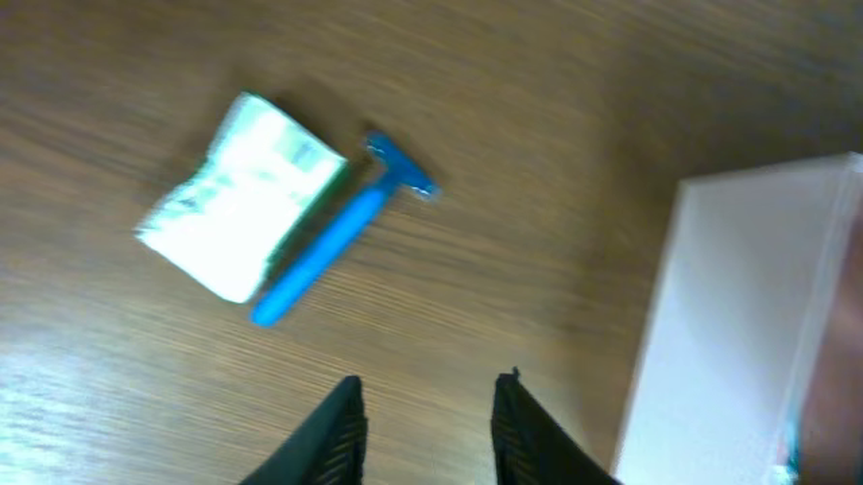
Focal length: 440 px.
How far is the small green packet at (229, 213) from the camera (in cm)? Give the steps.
Actual size ≈ 8.4 cm
Opposite edges: (186, 272), (297, 124)
Apparent size = √((297 − 186)² + (272 − 124)²) = 185 px
Distance = focal length × actual size ÷ apparent size = 440 × 8.4 ÷ 185 = 20.0 cm
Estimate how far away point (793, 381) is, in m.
0.158
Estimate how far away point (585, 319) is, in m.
0.245
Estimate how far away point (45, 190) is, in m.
0.219
